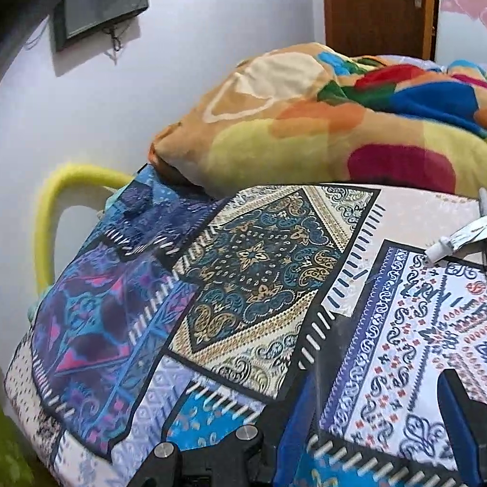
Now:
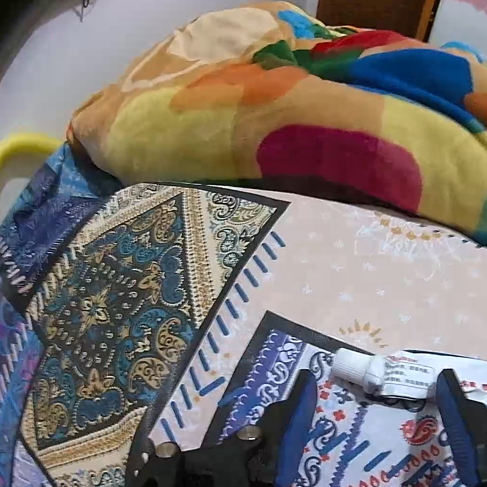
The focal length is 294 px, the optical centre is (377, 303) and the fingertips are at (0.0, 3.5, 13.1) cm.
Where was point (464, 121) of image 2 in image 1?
[476, 131]
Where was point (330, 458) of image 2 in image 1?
[431, 301]
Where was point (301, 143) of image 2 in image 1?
[377, 155]
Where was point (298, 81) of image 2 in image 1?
[364, 114]
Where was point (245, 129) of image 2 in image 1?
[337, 147]
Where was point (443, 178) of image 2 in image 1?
[467, 169]
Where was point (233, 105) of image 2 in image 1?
[325, 132]
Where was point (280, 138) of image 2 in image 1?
[363, 152]
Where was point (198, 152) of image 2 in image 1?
[302, 163]
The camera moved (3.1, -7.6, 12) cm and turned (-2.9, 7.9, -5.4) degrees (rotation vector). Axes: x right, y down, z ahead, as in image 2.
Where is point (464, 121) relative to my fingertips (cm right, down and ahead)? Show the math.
Match in image 1: (476, 131)
Lens distortion: too large to triangulate
Depth by eye: about 22.4 cm
Right of the camera: about 8.0 cm
Down from the camera: about -16.7 cm
From the fingertips = (right, down, depth) - fingertips = (8.0, -16.7, 22.4) - (0.0, 3.5, 13.1) = (8.0, -20.2, 9.3) cm
Between the fingers? no
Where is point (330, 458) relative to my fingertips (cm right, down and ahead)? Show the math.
Match in image 1: (431, 301)
Lens distortion: too large to triangulate
Depth by eye: about 11.1 cm
Right of the camera: about -2.0 cm
Down from the camera: about 6.6 cm
From the fingertips = (right, down, depth) - fingertips = (-2.0, 6.6, 11.1) - (0.0, 3.5, 13.1) = (-2.0, 3.1, -2.0) cm
Between the fingers? no
